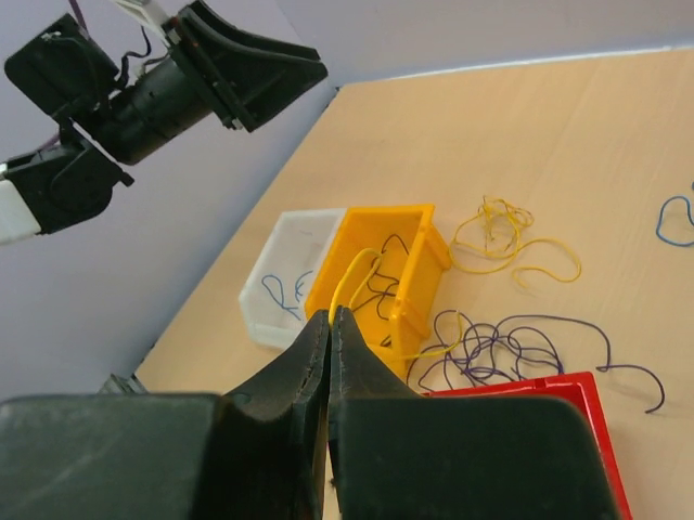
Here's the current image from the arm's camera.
(1) distance from camera to pixel 386,477? Report lengths in mm. Use a full sentence.
Solution: In this image, the depth of pixel 386,477 is roughly 30 mm.
(2) What's the z-distance of pixel 310,34 from the camera? Report lengths in mm. Use a full sentence.
Solution: From where the picture was taken, pixel 310,34 is about 850 mm away.
(3) Estimate the camera's range to pixel 86,245. Report lengths in mm. Use a full sentence.
Solution: From the lens, pixel 86,245 is about 695 mm away.
(4) Is the camera closer to pixel 472,33 than to pixel 227,494? Write 1 for yes and 0 for no.
Solution: 0
(5) Let me check the distance from pixel 386,477 to pixel 472,33. Report lengths in mm. Use a full sentence.
Solution: From pixel 386,477 to pixel 472,33 it is 740 mm.
(6) closer to camera: pixel 583,242 or pixel 172,427? Use a full sentence.
Solution: Comparing pixel 583,242 and pixel 172,427, the smaller distance from the camera belongs to pixel 172,427.
